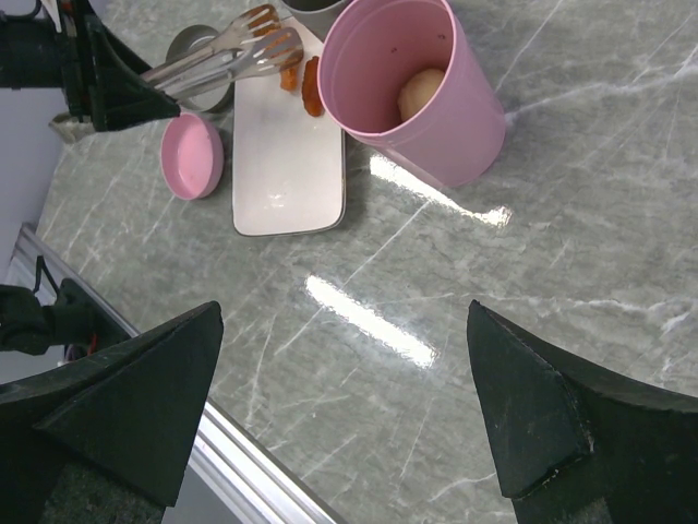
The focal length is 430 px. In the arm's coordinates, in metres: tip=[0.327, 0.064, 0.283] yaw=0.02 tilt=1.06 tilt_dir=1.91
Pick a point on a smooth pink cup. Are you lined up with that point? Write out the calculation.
Smooth pink cup: at (384, 40)
Spot straight below the gripper: (501, 306)
Gap right in the picture ≈ -0.063 m
Gap up in the picture ≈ 0.212 m
Picture right, in the arm's axes = (cos(yaw), sin(yaw)) = (cos(0.02), sin(0.02)) = (1.000, 0.020)
Picture up, in the arm's axes = (-sin(yaw), cos(yaw)) = (-0.020, 1.000)
Move = gap right × picture right + gap up × picture up = -0.063 × (1.000, 0.020) + 0.212 × (-0.020, 1.000) = (-0.067, 0.211) m
New position = tip + move = (0.327, 0.064) + (-0.067, 0.211) = (0.260, 0.275) m
Length of the move = √((-0.067)² + 0.211²) = 0.221 m
Lined up (within 0.02 m)? 0.221 ≥ 0.02, so no
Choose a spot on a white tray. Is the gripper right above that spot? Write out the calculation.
White tray: at (287, 152)
Spot straight below the gripper: (501, 306)
Gap right in the picture ≈ -0.235 m
Gap up in the picture ≈ 0.179 m
Picture right, in the arm's axes = (cos(yaw), sin(yaw)) = (cos(0.02), sin(0.02)) = (1.000, 0.020)
Picture up, in the arm's axes = (-sin(yaw), cos(yaw)) = (-0.020, 1.000)
Move = gap right × picture right + gap up × picture up = -0.235 × (1.000, 0.020) + 0.179 × (-0.020, 1.000) = (-0.239, 0.174) m
New position = tip + move = (0.327, 0.064) + (-0.239, 0.174) = (0.088, 0.238) m
Length of the move = √((-0.239)² + 0.174²) = 0.296 m
Lined up (within 0.02 m)? 0.296 ≥ 0.02, so no
